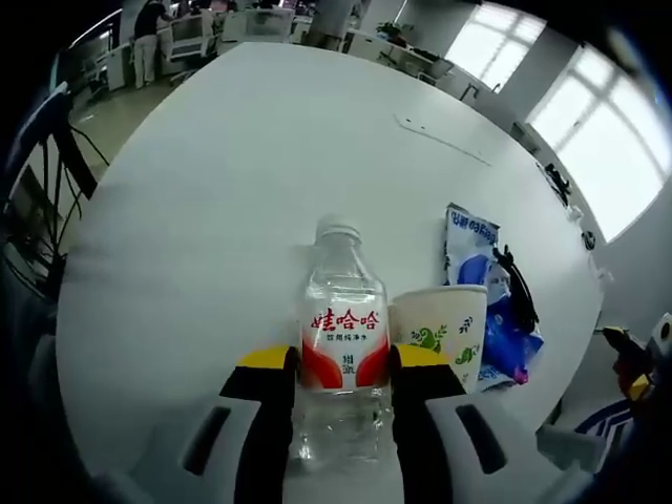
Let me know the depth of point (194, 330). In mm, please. 130 mm, roughly.
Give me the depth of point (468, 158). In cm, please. 40.4 cm.
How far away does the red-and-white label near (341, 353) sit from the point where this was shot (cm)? It's roughly 9.2 cm from the lens.
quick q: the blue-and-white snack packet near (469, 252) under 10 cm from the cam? no
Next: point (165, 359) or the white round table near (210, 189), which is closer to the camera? Point (165, 359), it seems.
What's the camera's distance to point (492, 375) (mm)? Depth: 151 mm.
